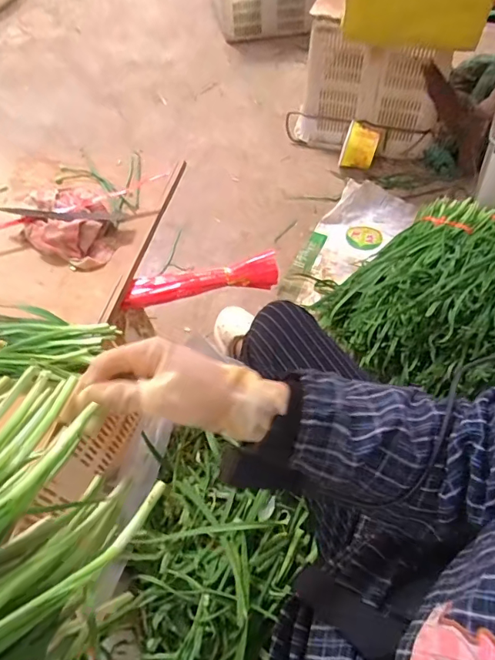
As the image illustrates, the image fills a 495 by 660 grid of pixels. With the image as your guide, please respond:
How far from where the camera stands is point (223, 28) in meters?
1.844

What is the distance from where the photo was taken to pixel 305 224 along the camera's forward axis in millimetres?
1322

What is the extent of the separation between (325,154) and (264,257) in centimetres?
94.2

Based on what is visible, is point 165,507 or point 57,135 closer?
point 165,507

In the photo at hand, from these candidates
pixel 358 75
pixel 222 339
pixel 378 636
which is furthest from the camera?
pixel 358 75

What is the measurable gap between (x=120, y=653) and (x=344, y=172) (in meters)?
1.339

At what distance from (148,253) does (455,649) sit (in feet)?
3.706

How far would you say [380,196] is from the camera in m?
1.349

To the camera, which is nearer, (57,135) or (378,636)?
(378,636)

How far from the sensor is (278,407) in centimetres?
34.5

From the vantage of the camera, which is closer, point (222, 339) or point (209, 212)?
point (222, 339)

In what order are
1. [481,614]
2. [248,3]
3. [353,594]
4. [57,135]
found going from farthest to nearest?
1. [248,3]
2. [57,135]
3. [353,594]
4. [481,614]

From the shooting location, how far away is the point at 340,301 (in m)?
1.064

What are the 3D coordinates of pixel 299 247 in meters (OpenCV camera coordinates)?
(0.147, -0.232, 1.287)

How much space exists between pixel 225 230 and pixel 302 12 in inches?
48.08

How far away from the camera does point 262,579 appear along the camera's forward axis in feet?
2.058

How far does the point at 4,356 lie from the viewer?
594 mm

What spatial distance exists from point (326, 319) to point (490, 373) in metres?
0.375

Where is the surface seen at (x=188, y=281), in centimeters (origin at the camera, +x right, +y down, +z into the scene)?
(-9.0, -7.5, 71.2)

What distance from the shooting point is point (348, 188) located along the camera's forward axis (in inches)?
52.74

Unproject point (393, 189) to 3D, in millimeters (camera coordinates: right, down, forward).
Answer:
(449, -431, 1391)

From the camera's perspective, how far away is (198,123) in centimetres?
161.2

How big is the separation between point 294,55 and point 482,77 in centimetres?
71.5
